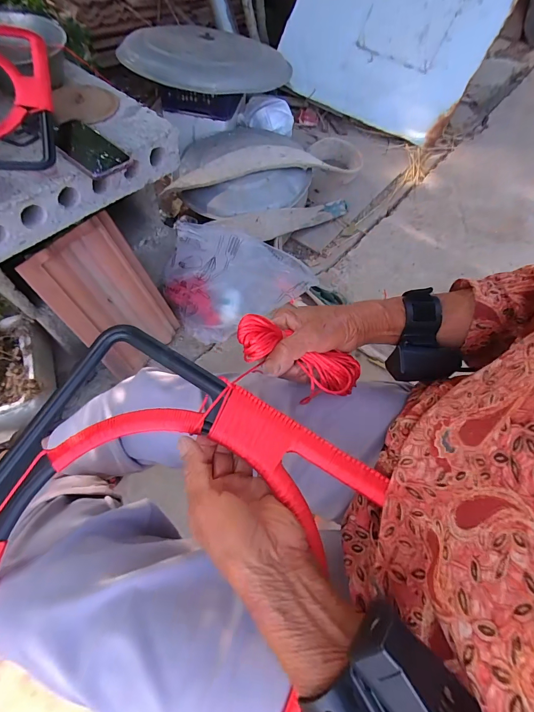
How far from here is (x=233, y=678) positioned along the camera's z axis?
0.258m

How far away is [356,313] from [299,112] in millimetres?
1776

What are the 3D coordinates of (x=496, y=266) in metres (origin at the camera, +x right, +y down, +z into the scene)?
(0.856, -0.345, 1.202)

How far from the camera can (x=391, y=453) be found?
1.043 feet

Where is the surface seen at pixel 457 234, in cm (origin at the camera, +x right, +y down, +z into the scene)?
(70.4, -45.9, 117.7)

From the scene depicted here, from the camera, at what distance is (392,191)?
51.23 inches

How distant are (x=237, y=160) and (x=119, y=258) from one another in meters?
0.554

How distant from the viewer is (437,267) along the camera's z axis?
1129mm

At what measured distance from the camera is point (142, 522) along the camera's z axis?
0.365 meters

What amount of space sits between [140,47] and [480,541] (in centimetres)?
160.5

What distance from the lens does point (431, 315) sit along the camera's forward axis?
0.341 m

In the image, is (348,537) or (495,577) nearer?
(495,577)

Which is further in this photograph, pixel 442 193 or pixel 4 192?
pixel 442 193

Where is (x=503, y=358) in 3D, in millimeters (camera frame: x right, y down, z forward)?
(185, -1, 260)

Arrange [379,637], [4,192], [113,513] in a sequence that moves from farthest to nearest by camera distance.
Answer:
1. [4,192]
2. [113,513]
3. [379,637]

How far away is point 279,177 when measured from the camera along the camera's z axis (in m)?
1.027

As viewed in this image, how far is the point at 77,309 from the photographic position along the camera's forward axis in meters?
0.665

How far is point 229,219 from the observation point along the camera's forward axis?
38.82 inches

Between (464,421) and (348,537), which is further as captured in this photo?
(348,537)

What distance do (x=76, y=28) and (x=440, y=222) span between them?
1.763 metres

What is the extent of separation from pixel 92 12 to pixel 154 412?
84.71 inches

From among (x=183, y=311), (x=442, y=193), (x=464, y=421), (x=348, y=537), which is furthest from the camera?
(x=442, y=193)

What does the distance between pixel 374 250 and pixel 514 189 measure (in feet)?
2.577
